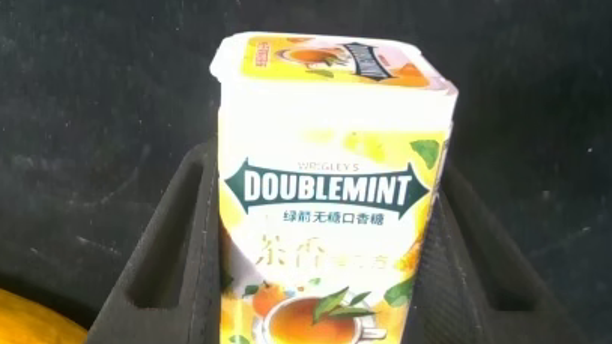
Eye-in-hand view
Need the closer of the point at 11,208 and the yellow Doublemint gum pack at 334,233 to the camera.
The yellow Doublemint gum pack at 334,233.

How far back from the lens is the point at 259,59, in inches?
4.0 in.

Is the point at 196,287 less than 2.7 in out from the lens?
No.

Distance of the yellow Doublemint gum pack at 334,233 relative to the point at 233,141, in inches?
1.1 in.

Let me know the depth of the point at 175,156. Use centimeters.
12.8 cm.

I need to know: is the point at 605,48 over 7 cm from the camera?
Yes.

